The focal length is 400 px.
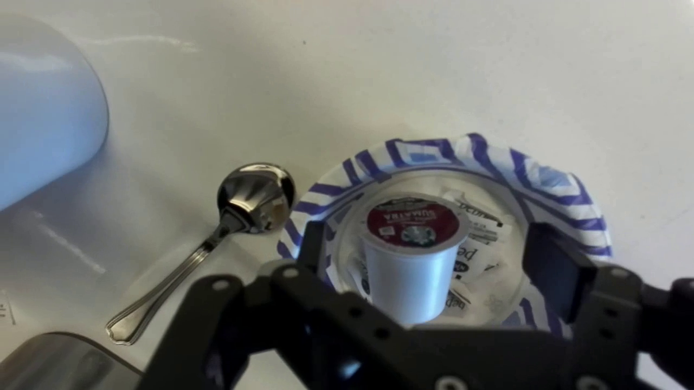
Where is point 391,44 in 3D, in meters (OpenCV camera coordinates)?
(0.018, -0.067, 0.175)

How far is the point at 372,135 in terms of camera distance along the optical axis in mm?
192

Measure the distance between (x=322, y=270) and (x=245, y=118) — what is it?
0.09 m

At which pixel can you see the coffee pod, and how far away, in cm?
(411, 276), 16.8 cm

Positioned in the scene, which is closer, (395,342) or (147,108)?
(395,342)

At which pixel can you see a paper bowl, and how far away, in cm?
[564, 189], 15.3 cm

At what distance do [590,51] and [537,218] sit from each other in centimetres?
7.5

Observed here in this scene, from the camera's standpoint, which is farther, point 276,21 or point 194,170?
point 194,170

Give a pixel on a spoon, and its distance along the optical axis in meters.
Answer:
(255, 201), 0.192 meters

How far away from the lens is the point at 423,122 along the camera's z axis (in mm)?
187

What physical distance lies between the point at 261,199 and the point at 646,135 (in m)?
0.18

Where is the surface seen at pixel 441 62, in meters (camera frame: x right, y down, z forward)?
(0.041, -0.060, 0.176)

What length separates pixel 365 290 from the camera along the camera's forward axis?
214mm

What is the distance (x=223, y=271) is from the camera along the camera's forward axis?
0.23 m

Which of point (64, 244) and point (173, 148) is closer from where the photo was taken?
point (173, 148)

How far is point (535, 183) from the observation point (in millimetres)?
156

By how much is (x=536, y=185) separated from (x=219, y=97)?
0.15m

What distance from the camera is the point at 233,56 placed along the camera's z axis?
0.18m

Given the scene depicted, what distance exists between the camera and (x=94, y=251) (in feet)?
0.75

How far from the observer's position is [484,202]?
0.19 metres
